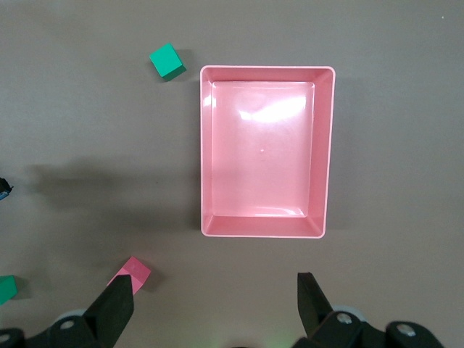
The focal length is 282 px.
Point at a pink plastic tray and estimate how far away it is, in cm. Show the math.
Pixel: (206, 152)
Endpoints: (266, 236), (268, 66)
Span in the image = sqrt((268 - 266)^2 + (236 - 66)^2) = 170 px
Physical span ≈ 32.2 cm
Depth = focal length * physical span / span in the image = 282 * 32.2 / 170 = 53.4 cm
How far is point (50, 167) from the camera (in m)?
0.636
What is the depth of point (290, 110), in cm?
60.1
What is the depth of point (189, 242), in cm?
65.8
